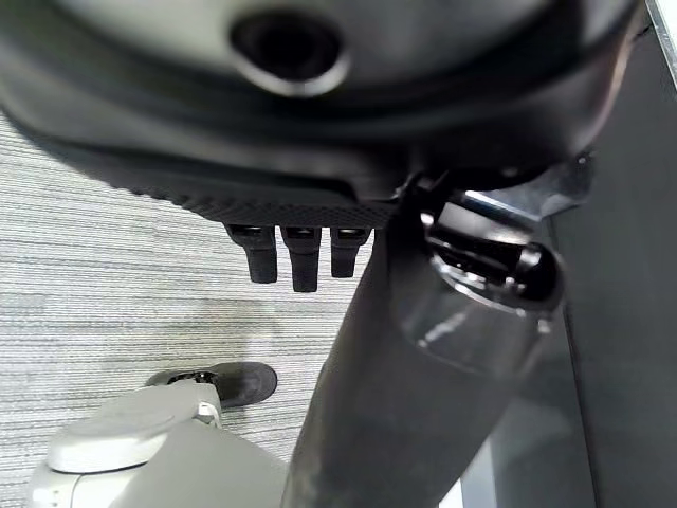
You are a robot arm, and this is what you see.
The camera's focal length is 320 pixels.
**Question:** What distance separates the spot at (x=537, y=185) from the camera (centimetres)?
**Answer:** about 6.2 cm

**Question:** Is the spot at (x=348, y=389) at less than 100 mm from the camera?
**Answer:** yes

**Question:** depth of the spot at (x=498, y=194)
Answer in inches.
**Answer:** about 2.5 in

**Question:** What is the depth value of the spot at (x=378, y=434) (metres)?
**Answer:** about 0.077 m

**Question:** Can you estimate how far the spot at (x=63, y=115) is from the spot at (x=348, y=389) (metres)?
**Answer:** about 0.075 m

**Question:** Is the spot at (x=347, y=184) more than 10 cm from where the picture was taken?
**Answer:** no

